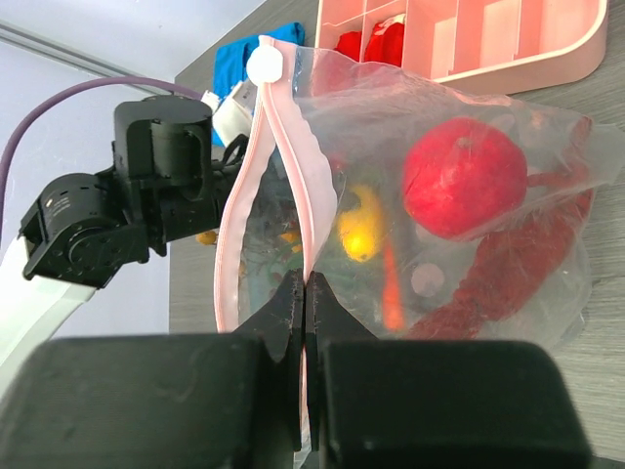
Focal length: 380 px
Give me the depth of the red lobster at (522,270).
Approx. 301 mm
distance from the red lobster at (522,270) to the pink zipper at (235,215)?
Approx. 244 mm
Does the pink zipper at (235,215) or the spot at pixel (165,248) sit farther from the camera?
The spot at pixel (165,248)
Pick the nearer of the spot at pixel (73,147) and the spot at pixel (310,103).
The spot at pixel (310,103)
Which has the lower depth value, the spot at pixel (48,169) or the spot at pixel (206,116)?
The spot at pixel (206,116)
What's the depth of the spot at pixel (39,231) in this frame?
Approx. 288 mm
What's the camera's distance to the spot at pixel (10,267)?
Approx. 286 mm
